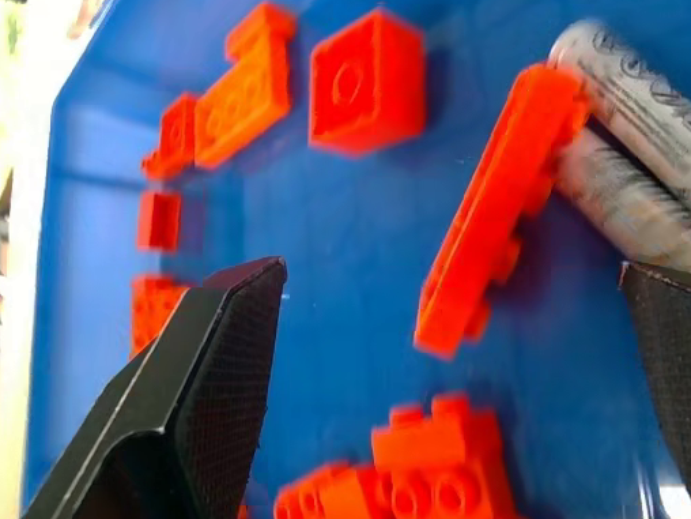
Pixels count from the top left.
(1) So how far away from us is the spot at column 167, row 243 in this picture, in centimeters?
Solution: Approx. 27.5 centimeters.
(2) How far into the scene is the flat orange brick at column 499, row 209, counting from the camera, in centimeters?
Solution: Approx. 12.2 centimeters.
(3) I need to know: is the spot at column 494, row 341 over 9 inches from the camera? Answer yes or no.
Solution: No.
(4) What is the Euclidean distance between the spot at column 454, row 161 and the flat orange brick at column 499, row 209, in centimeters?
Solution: Approx. 3.6 centimeters.
